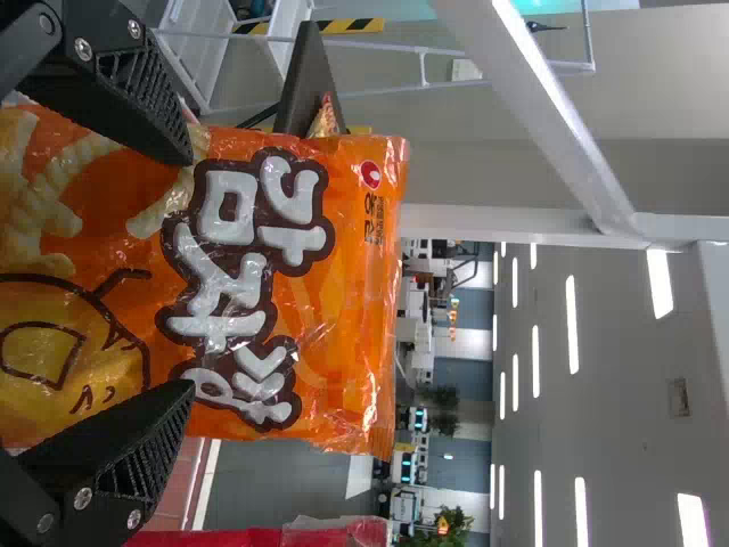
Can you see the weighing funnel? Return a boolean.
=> false
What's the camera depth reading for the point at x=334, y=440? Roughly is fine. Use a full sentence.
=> Measured from the camera, the point at x=334, y=440 is 22 centimetres away.
